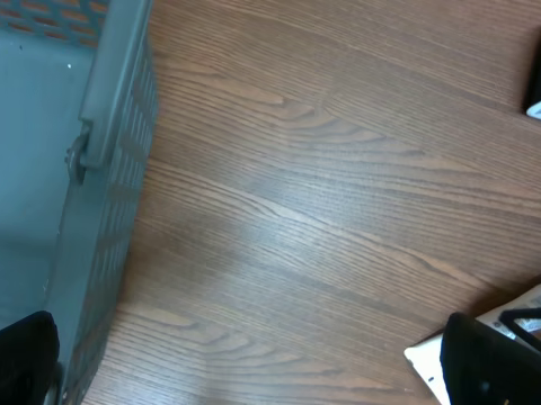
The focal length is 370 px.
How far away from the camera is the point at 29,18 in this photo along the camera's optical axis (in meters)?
0.340

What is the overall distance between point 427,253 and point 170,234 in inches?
12.25

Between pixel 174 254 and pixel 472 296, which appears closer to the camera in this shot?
pixel 174 254

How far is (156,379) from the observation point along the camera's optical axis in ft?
1.349

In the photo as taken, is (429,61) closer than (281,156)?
No

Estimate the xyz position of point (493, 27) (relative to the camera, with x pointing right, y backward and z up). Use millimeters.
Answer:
(281, -482, 222)

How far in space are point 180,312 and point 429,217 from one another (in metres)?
0.321

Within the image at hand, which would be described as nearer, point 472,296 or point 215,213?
point 215,213

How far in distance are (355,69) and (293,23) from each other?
94mm

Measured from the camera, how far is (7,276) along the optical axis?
37.8 centimetres

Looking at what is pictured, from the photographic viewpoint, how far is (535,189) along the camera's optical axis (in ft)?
1.586

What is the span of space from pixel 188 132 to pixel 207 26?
5.13 inches

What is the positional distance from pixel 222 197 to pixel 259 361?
0.198 metres

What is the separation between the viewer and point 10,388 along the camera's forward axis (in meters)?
0.072

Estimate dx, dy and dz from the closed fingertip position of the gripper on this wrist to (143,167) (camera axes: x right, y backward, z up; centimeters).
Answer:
(-12.9, -29.1, 7.2)

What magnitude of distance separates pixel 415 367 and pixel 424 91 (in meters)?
0.337

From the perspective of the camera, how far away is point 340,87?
0.453m

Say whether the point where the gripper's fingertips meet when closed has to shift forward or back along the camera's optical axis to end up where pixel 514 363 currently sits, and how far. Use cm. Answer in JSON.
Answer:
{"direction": "back", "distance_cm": 2.3}

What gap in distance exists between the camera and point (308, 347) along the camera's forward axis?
43.6 centimetres

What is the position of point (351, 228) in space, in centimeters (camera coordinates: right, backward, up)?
(9.6, -44.8, -3.2)

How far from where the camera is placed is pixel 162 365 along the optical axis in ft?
1.354

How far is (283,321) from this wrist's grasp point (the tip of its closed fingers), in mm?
355

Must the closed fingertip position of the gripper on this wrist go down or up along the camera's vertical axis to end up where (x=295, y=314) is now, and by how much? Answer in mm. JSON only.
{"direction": "down", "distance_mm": 99}

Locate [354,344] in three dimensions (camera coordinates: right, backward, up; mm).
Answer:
(100, -444, -170)

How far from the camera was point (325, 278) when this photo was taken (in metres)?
0.441
